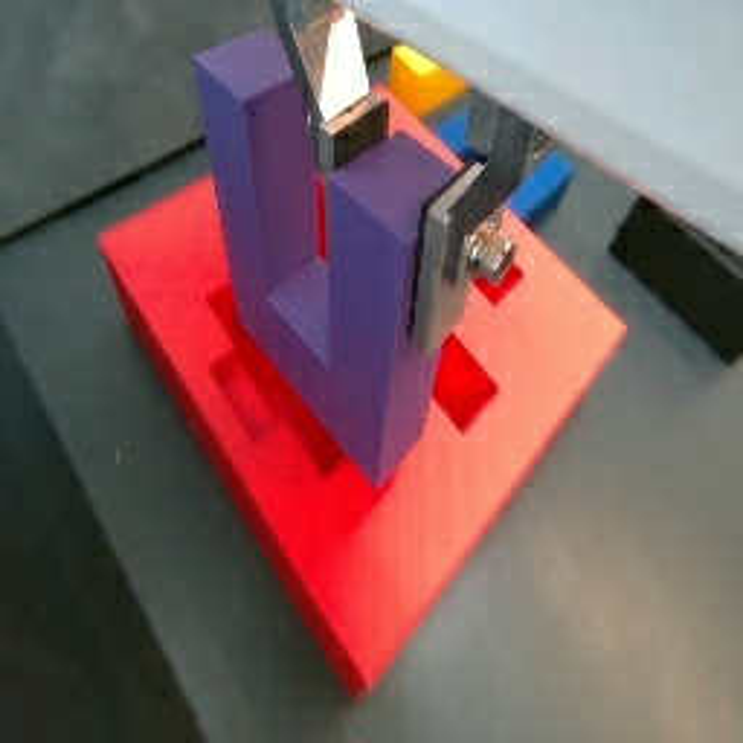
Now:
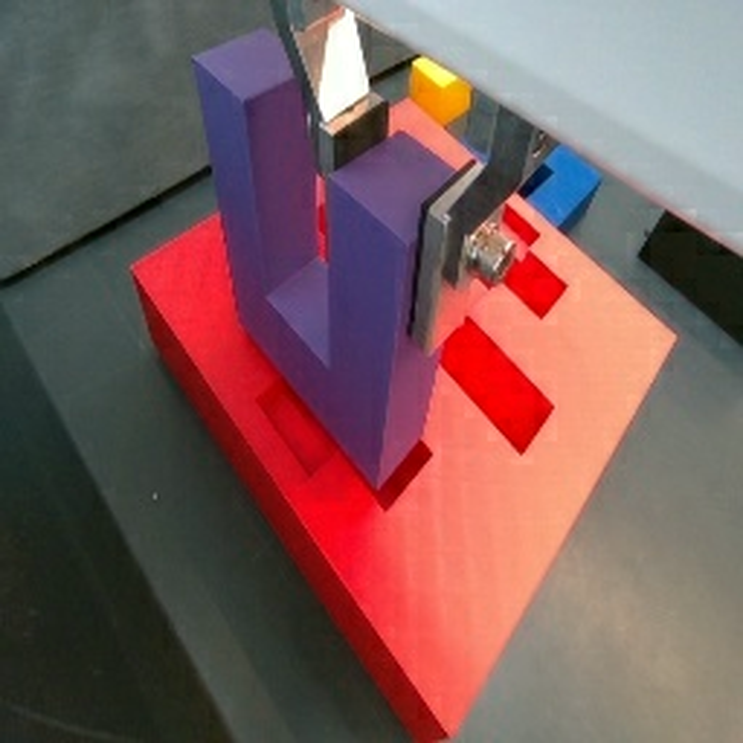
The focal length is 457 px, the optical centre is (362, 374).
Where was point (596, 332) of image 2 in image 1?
[547, 320]
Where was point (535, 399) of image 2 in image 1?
[483, 381]
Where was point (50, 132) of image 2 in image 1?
[29, 105]
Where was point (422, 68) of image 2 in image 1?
[402, 57]
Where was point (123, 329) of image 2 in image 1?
[97, 300]
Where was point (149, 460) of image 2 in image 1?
[116, 424]
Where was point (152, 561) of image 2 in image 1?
[115, 518]
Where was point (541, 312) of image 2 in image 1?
[495, 299]
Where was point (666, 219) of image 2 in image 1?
[631, 215]
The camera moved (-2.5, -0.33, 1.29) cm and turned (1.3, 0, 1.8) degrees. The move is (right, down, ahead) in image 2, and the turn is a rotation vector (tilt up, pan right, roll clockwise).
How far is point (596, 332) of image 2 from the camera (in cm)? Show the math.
In image 1: (547, 320)
Lens distortion: small, but non-square pixels can throw off triangulation
Depth ≈ 27.0 cm
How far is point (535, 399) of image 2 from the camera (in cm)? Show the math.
In image 1: (483, 381)
Lens distortion: small
With the camera's turn undone = (483, 381) rotated by (-1.3, 0, -1.8) degrees = (483, 388)
Shift in x = 483 - 535 = -52 px
Pixels from centre = 483 - 362 = 121 px
Depth = (focal length · move right - pixels from centre · move ahead) / shift = (457 · (-2.5) - 121 · 1.29) / (-52) = (-1142.5 - 156.09) / (-52) = -1298.59 / (-52) = 25.0 cm
